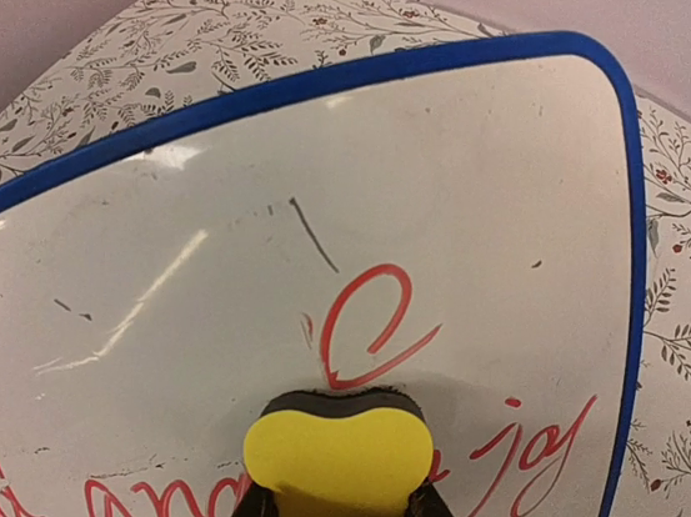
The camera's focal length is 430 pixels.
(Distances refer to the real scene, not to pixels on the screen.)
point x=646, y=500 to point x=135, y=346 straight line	25.9 centimetres
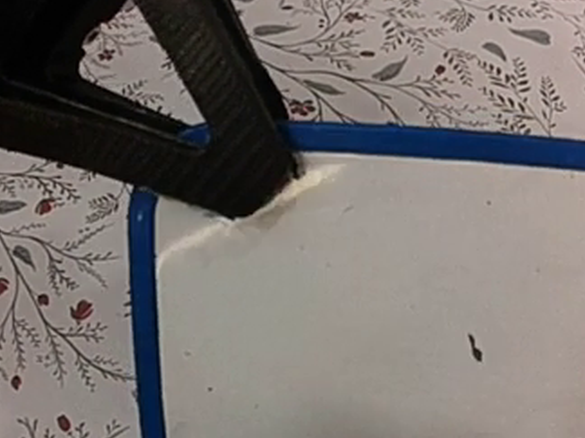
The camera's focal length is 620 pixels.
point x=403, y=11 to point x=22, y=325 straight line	33.4 centimetres
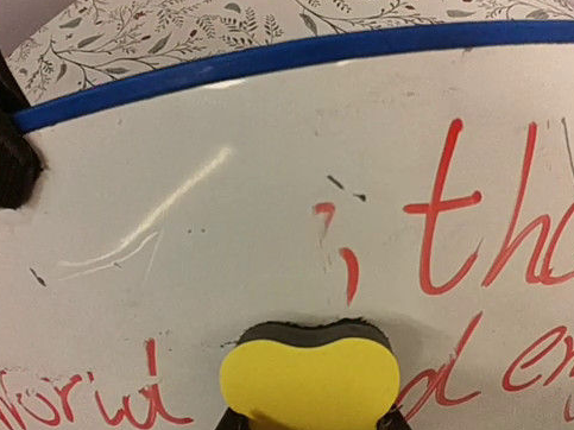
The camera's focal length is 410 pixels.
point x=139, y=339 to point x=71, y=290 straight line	2.2 centimetres
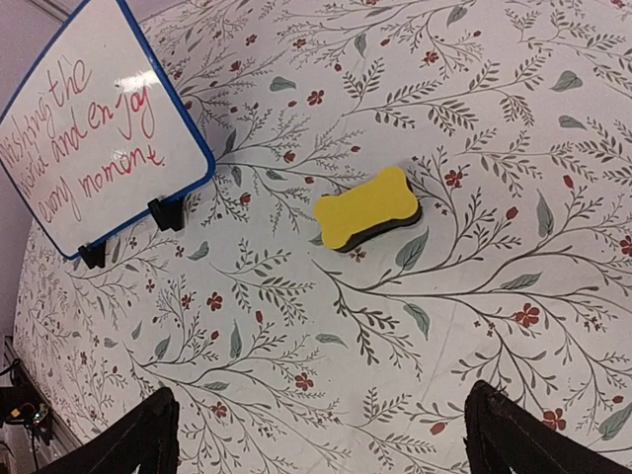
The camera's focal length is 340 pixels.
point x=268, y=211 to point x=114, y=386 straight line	28.2 centimetres
